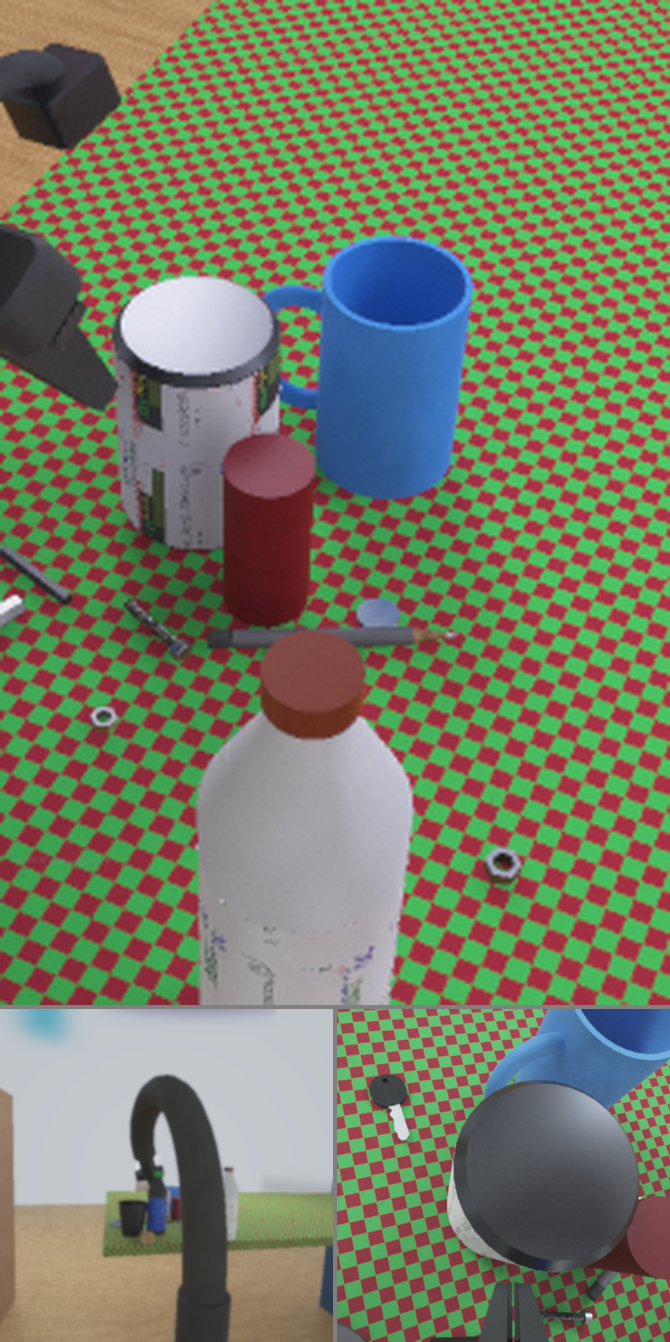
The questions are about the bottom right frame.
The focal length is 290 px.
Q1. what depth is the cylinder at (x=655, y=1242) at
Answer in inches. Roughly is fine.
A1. approx. 5 in

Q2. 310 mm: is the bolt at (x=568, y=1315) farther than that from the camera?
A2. no

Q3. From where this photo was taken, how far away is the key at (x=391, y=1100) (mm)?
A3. approx. 208 mm

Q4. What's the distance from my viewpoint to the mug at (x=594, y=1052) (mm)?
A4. approx. 135 mm

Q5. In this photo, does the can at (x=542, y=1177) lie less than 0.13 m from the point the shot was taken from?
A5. yes

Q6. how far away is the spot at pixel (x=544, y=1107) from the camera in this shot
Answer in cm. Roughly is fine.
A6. approx. 11 cm

